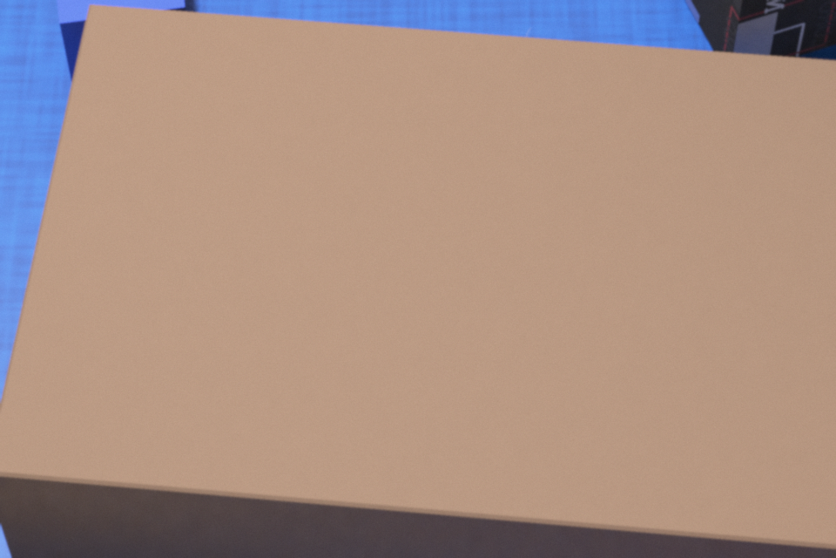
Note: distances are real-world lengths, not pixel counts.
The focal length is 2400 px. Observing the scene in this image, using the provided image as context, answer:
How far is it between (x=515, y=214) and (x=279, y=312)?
66mm

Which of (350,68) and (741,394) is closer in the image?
(741,394)

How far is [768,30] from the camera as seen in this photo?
26.86 inches

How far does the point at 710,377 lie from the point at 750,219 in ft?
0.158

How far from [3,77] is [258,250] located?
132 mm

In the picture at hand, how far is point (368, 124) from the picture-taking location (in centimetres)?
62.6

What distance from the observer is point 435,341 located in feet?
1.937

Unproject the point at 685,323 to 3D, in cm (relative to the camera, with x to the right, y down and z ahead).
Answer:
(6.6, 1.1, 59.3)

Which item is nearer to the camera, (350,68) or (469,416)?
(469,416)

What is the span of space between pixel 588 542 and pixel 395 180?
109 millimetres

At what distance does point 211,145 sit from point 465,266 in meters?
0.076

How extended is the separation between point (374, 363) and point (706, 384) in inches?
3.18

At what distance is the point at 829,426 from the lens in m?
0.577

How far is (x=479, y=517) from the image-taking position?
1.853ft

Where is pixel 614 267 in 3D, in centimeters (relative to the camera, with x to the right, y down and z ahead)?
(4.9, -0.3, 60.2)

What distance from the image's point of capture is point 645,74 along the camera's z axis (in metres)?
0.635

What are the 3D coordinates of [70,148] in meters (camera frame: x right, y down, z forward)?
(-0.090, -0.034, 0.623)

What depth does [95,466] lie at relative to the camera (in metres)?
0.572

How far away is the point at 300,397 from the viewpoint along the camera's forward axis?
22.91 inches

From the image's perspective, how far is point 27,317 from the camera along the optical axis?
59.5cm
